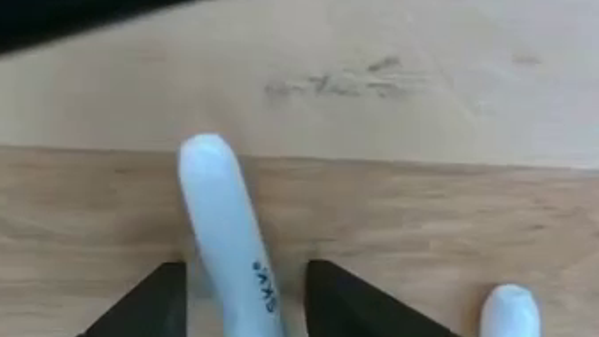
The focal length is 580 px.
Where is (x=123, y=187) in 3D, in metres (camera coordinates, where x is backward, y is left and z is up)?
(-0.092, 0.029, -0.003)

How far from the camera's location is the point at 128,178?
0.301 ft

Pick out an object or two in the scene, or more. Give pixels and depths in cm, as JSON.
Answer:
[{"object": "yellow-capped marker", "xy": [238, 291], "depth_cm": 9.6}]

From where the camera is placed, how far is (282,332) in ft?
0.335

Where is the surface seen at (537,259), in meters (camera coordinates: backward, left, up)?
(-0.114, -0.043, -0.017)

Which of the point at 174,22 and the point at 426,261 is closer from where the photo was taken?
the point at 174,22

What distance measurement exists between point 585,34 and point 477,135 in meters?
0.023

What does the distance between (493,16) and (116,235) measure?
71mm

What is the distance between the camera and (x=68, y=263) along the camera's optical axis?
0.305 ft

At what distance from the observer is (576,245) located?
0.115 metres

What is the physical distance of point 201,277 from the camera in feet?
0.327

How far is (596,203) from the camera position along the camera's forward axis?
113mm

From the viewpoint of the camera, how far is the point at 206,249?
9.5cm

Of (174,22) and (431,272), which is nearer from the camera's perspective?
(174,22)

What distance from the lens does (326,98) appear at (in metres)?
0.096

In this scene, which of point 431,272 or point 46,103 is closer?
point 46,103

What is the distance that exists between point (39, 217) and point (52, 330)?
0.022 m
